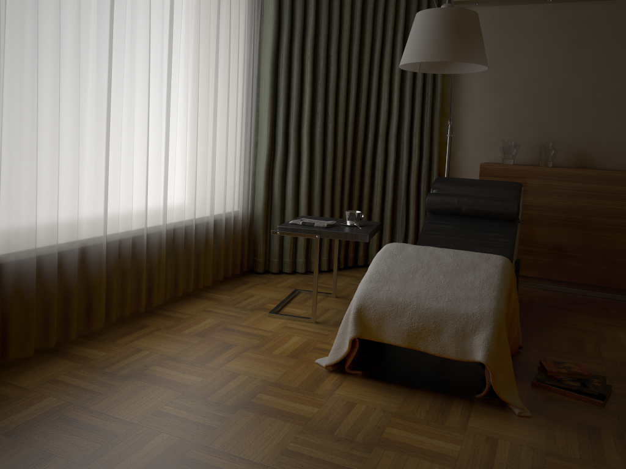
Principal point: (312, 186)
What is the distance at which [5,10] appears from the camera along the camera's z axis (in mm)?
2085

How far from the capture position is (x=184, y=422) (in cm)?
188

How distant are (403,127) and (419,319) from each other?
238 cm

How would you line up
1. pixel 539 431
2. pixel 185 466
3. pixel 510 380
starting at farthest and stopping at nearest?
1. pixel 510 380
2. pixel 539 431
3. pixel 185 466

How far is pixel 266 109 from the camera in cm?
387

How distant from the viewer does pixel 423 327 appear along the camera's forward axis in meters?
2.17

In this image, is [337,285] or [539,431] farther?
[337,285]

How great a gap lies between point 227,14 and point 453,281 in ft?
7.32

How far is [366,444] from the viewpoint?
1809 millimetres

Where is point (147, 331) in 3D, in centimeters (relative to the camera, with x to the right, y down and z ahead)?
(-84, 74, 274)

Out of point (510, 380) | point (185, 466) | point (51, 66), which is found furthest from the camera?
point (51, 66)

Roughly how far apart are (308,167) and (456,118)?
144 cm

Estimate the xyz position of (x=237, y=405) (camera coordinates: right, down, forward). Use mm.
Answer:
(-283, 825, 2025)

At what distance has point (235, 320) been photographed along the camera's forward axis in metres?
2.97

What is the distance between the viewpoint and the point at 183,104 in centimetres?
312

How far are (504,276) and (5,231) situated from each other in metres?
2.09

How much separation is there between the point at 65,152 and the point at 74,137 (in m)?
0.08

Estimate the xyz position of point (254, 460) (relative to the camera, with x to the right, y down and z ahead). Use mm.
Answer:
(-182, 859, 1685)

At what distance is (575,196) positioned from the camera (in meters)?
3.84

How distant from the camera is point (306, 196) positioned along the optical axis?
3.99 meters

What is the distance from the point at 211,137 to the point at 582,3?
9.87 feet

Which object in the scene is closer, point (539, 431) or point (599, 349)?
point (539, 431)
